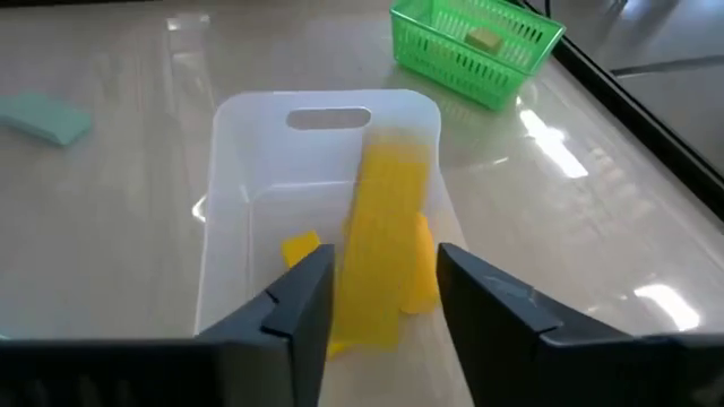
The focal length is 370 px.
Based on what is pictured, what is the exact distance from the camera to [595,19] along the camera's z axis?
7.954 ft

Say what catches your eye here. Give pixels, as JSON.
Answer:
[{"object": "yellow block", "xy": [382, 244]}]

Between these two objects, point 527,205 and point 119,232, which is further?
point 527,205

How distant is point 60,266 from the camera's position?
0.757 ft

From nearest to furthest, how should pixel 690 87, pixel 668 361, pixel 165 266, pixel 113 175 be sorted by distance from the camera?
pixel 668 361 → pixel 165 266 → pixel 113 175 → pixel 690 87

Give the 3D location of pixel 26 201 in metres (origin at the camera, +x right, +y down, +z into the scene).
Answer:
(-0.232, 0.001, 0.255)

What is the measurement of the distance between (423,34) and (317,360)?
338 millimetres

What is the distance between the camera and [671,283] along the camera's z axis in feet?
0.89

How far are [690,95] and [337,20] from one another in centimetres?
246.0

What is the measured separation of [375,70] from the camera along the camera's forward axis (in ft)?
1.27

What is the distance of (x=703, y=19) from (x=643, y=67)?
1.01 m

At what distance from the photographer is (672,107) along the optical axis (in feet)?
6.30

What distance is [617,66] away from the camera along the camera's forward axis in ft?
6.93

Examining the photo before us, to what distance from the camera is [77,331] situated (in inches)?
8.26

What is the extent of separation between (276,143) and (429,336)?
0.16m

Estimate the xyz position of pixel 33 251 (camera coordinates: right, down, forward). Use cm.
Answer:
(-21.0, 3.3, 23.5)

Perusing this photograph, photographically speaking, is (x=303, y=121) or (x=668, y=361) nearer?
(x=668, y=361)

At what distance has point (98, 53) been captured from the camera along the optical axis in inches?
14.02
